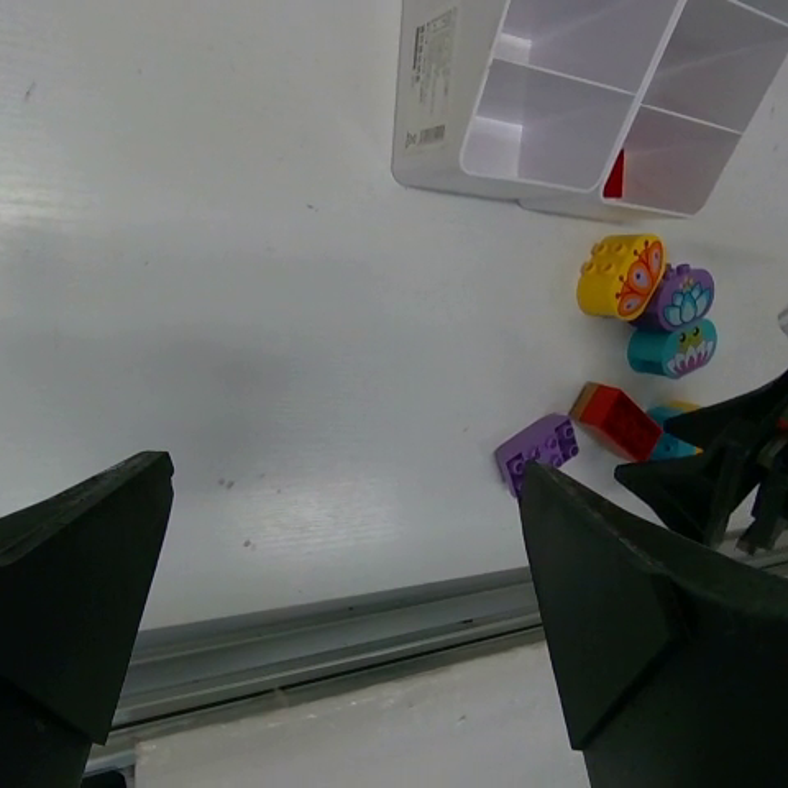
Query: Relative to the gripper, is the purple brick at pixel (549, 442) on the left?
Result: no
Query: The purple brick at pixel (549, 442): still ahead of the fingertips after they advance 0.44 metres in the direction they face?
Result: no
